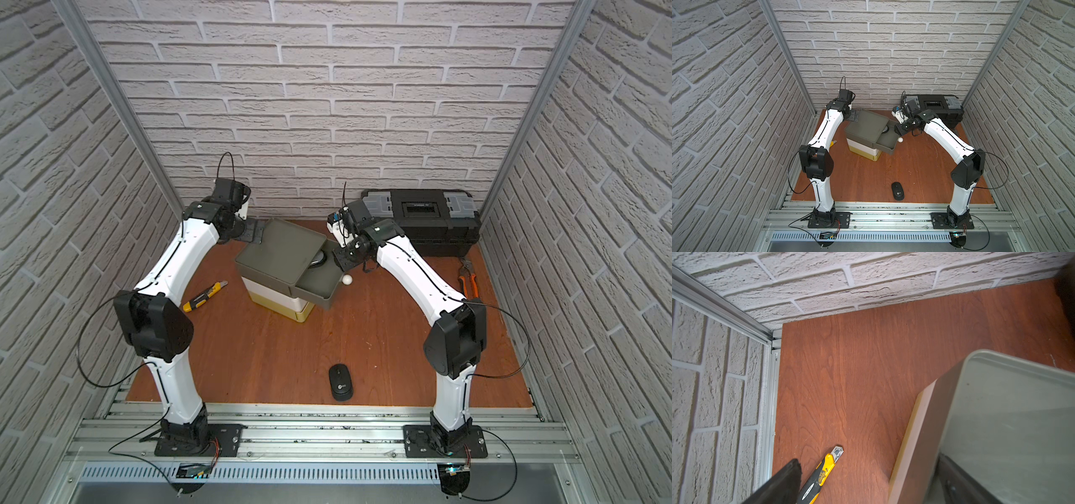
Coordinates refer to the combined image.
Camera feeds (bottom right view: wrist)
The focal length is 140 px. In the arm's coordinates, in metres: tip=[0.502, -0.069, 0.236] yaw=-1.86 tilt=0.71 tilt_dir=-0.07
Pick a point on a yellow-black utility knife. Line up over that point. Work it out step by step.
Yellow-black utility knife: pixel (822, 472)
Where the gripper would land: (888, 429)
Gap right in the image ~ -0.143 m
Gap up in the image ~ -0.083 m
Image right, in the arm's axes = (cos(yaw), sin(yaw)) = (cos(-1.86), sin(-1.86)) = (-0.285, -0.958)
Image up, in the arm's axes = (-sin(yaw), cos(yaw)) = (0.958, -0.285)
Move = gap right * image right + gap up * image up = -0.143 * (-0.285, -0.958) + (-0.083) * (0.958, -0.285) = (-0.039, 0.161) m
Goal = tip + move = (0.502, -0.069) + (-0.039, 0.161) = (0.463, 0.092) m
Length of the move = sqrt((-0.039)**2 + 0.161**2) = 0.166 m
Lined up already (within 0.02 m)? 0.166 >= 0.02, so no
